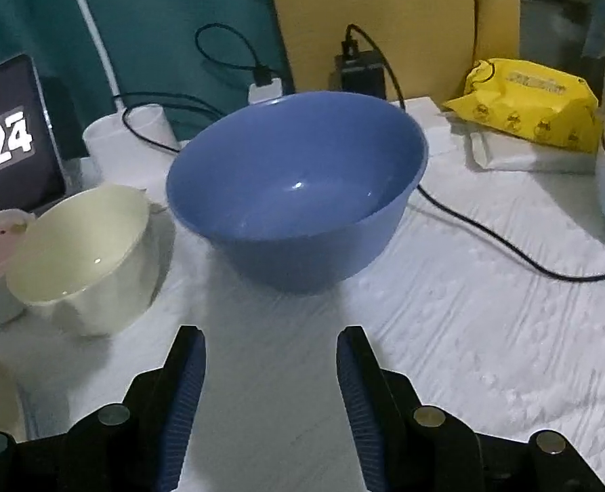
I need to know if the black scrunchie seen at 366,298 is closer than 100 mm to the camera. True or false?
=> not in the image
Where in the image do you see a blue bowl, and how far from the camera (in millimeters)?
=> 295,205, 324 mm
